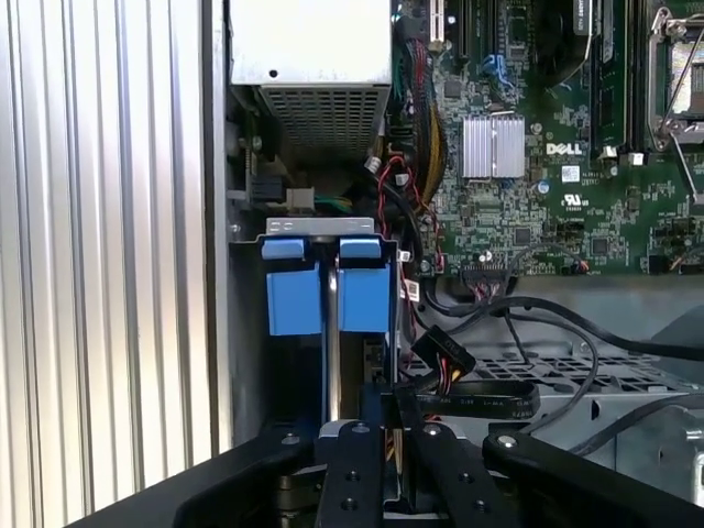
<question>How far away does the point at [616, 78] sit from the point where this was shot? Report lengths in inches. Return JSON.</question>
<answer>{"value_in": 11.5}</answer>
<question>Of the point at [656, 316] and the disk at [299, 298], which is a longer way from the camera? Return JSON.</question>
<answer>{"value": "point at [656, 316]"}</answer>
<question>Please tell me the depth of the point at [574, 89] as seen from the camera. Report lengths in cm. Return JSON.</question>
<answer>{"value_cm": 31.4}</answer>
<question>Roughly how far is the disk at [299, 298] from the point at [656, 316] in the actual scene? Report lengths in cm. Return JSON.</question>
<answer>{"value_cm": 30.1}</answer>
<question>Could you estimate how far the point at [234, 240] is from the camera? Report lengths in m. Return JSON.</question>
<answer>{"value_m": 0.176}</answer>
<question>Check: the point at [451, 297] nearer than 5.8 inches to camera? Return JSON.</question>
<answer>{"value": false}</answer>
